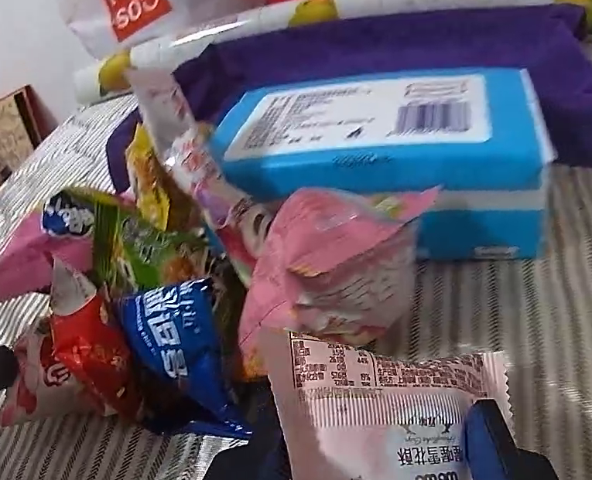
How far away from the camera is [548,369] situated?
0.493 ft

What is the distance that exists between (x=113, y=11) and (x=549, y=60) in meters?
0.49

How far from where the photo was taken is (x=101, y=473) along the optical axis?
0.567 feet

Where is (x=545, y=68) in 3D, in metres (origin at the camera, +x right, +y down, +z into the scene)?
(0.172, -0.129, 0.293)

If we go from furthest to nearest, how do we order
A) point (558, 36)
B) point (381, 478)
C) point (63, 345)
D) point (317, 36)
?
point (317, 36) > point (558, 36) > point (63, 345) > point (381, 478)

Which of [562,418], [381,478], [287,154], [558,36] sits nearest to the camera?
[381,478]

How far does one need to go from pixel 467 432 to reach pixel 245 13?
1.517 ft

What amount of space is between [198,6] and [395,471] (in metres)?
0.52

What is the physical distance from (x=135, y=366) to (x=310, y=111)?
136 mm

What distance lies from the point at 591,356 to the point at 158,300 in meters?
0.16

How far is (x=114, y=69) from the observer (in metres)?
0.52

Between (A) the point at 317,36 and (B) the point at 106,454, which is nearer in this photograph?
(B) the point at 106,454

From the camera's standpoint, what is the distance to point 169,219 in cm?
21.8

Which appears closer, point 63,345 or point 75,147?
point 63,345

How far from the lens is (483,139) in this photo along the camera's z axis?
0.17 metres

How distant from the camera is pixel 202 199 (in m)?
0.18

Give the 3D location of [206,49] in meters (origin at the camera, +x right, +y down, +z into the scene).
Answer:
(-0.096, -0.193, 0.451)

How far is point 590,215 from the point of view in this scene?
0.663ft

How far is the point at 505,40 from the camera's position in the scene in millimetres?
354

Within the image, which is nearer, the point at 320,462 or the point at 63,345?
the point at 320,462

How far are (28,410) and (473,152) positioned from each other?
0.22m

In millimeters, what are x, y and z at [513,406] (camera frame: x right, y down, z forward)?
(74, 57, 145)

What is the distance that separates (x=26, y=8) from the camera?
0.68 m
